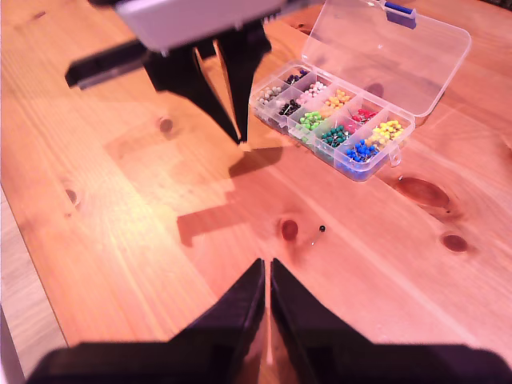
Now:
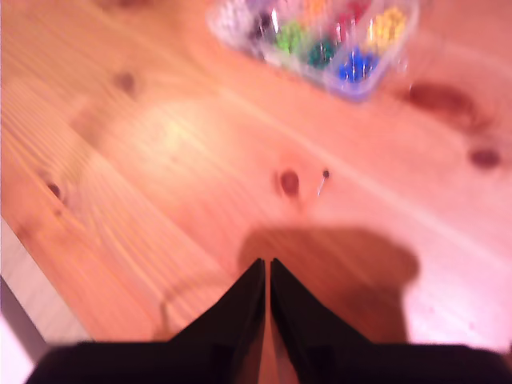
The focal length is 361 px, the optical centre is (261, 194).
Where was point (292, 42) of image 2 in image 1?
[312, 125]
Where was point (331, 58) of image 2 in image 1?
[341, 143]
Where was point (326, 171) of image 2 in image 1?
[322, 227]
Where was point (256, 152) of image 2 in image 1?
[265, 200]
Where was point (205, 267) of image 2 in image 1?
[196, 287]
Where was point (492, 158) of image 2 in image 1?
[460, 244]
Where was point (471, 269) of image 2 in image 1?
[435, 330]
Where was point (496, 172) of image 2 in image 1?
[463, 255]
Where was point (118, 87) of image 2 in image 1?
[156, 127]
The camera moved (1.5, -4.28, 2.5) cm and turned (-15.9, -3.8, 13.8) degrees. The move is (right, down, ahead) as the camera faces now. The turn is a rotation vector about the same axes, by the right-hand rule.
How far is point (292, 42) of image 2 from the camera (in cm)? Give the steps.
Match in image 1: (312, 125)
Lens distortion: small
With the camera's turn undone = (312, 125) rotated by (15.9, 3.8, -13.8) degrees = (310, -3)
Disparity in y = -3 - 42 = -45 px
Pixels from centre = -3 - 194 = -197 px
Depth = (focal length * move down - pixels from centre * move ahead) / disparity = (361 * (-4.28) - (-197) * 2.5) / (-45) = (-1545.08 - (-492.5)) / (-45) = -1052.58 / (-45) = 23.4 cm
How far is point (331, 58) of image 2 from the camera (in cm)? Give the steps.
Match in image 1: (341, 143)
Lens distortion: small
With the camera's turn undone = (341, 143) rotated by (15.9, 3.8, -13.8) degrees = (346, 9)
Disparity in y = 9 - 58 = -49 px
Pixels from centre = 9 - 194 = -185 px
Depth = (focal length * move down - pixels from centre * move ahead) / disparity = (361 * (-4.28) - (-185) * 2.5) / (-49) = (-1545.08 - (-462.5)) / (-49) = -1082.58 / (-49) = 22.1 cm
